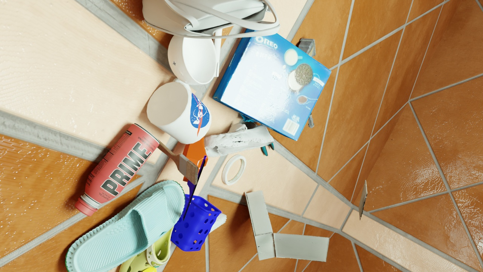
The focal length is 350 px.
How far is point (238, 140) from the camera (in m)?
0.855
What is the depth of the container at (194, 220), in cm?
86.9
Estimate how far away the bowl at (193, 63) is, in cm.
64.2
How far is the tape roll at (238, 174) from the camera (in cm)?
99.4
